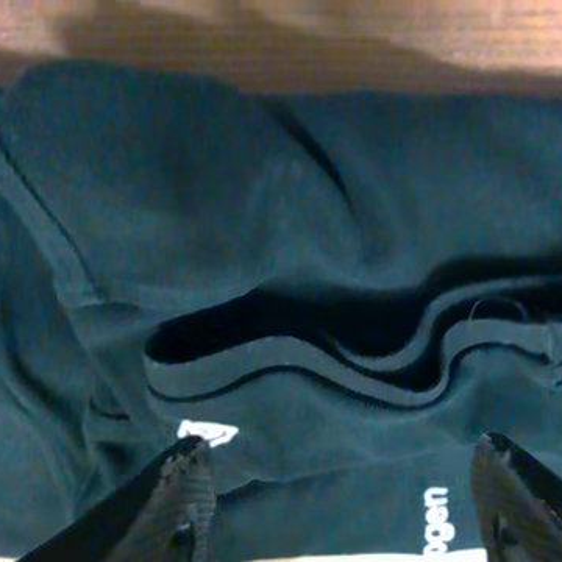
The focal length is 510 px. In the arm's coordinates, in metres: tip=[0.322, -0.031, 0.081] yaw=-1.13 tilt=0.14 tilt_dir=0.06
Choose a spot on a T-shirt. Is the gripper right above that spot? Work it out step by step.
T-shirt: at (342, 280)
Spot straight below the gripper: (329, 317)
Error right in the picture: about 0.004 m
Error up in the picture: about 0.013 m
Picture right, in the arm's axes = (cos(yaw), sin(yaw)) = (cos(-1.13), sin(-1.13)) = (0.427, -0.904)
Picture up, in the arm's axes = (-sin(yaw), cos(yaw)) = (0.904, 0.427)
Move = error right * picture right + error up * picture up = 0.004 * (0.427, -0.904) + 0.013 * (0.904, 0.427) = (0.013, 0.002) m
New position = tip + move = (0.322, -0.031) + (0.013, 0.002) = (0.335, -0.029) m
Distance to move = sqrt(0.013^2 + 0.002^2) = 0.013 m
Lined up (within 0.02 m)? 0.013 < 0.02, so yes
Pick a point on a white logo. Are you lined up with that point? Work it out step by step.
White logo: at (439, 531)
Spot straight below the gripper: (329, 317)
Error right in the picture: about 0.047 m
Error up in the picture: about -0.104 m
Picture right, in the arm's axes = (cos(yaw), sin(yaw)) = (cos(-1.13), sin(-1.13)) = (0.427, -0.904)
Picture up, in the arm's axes = (-sin(yaw), cos(yaw)) = (0.904, 0.427)
Move = error right * picture right + error up * picture up = 0.047 * (0.427, -0.904) + (-0.104) * (0.904, 0.427) = (-0.074, -0.087) m
New position = tip + move = (0.322, -0.031) + (-0.074, -0.087) = (0.248, -0.118) m
Distance to move = sqrt((-0.074)^2 + (-0.087)^2) = 0.114 m
Lined up (within 0.02 m)? 0.114 >= 0.02, so no
